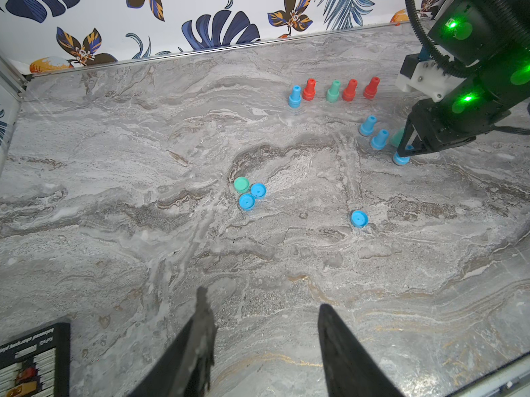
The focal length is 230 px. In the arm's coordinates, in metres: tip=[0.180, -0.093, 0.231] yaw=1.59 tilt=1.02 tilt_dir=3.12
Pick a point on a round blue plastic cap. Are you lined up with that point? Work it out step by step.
Round blue plastic cap: at (247, 200)
Where the gripper would land, going straight down: (256, 331)
Gap right in the image ~ -0.017 m
Gap up in the image ~ 0.173 m
Image right, in the arm's axes = (cos(yaw), sin(yaw)) = (cos(1.59), sin(1.59)) = (-0.019, 1.000)
Image up, in the arm's axes = (-sin(yaw), cos(yaw)) = (-1.000, -0.019)
Move = gap right * image right + gap up * image up = -0.017 * (-0.019, 1.000) + 0.173 * (-1.000, -0.019) = (-0.173, -0.020) m
New position = tip + move = (0.180, -0.093) + (-0.173, -0.020) = (0.007, -0.113) m
Distance to move = sqrt((-0.173)**2 + (-0.020)**2) = 0.174 m
Lined up (within 0.02 m)? 0.174 >= 0.02, so no
